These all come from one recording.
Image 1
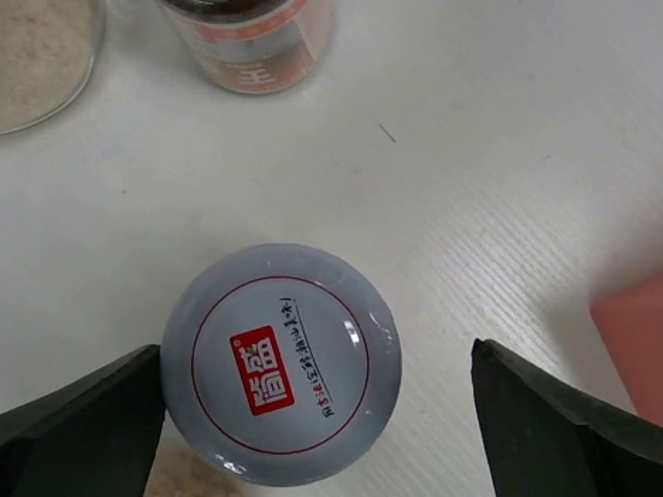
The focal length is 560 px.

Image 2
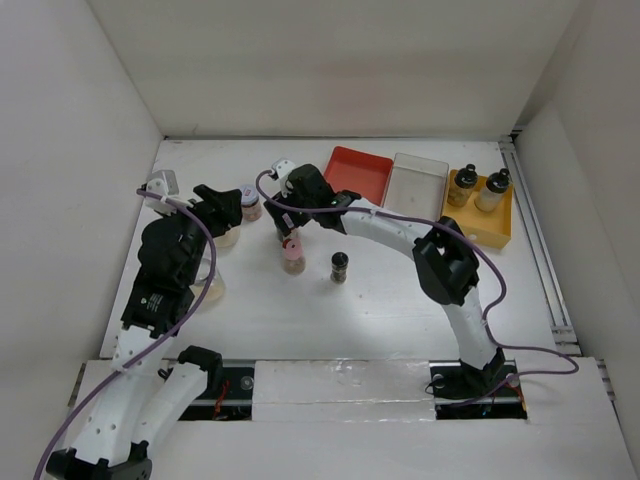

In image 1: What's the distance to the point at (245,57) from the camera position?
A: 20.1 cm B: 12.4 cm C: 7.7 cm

A

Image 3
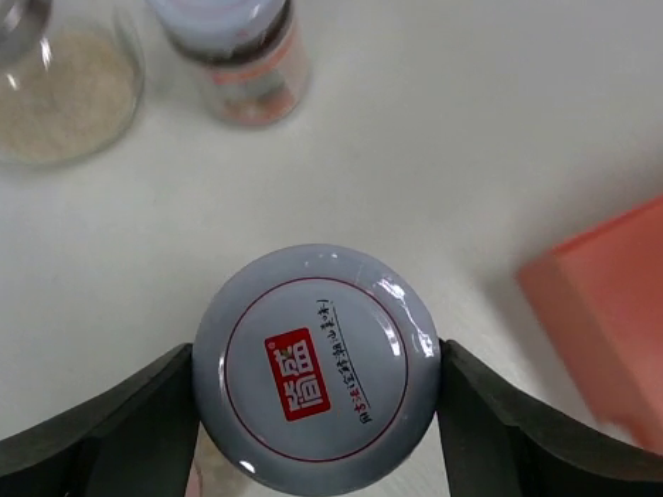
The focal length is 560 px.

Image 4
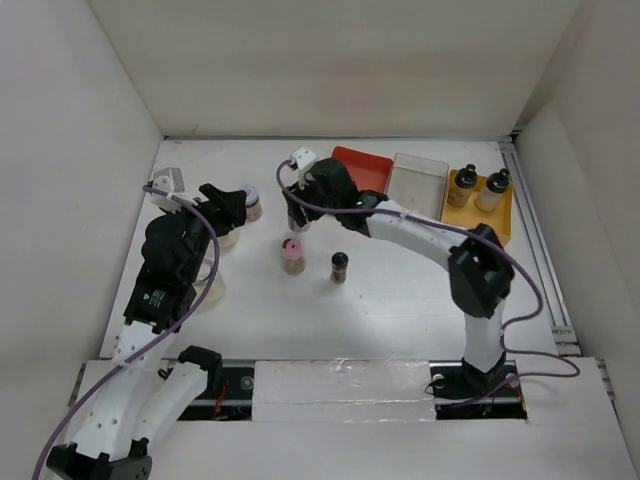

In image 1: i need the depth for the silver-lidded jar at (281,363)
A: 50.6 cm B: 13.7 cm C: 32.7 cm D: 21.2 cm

B

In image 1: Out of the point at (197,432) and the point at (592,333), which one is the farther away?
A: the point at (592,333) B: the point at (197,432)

A

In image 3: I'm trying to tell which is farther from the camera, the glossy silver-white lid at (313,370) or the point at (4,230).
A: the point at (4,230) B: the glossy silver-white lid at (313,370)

A

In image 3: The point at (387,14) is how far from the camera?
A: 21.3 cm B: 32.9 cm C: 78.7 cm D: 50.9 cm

B

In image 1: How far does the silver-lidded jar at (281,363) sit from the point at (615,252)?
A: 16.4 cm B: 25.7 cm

A

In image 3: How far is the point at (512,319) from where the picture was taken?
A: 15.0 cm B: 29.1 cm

B

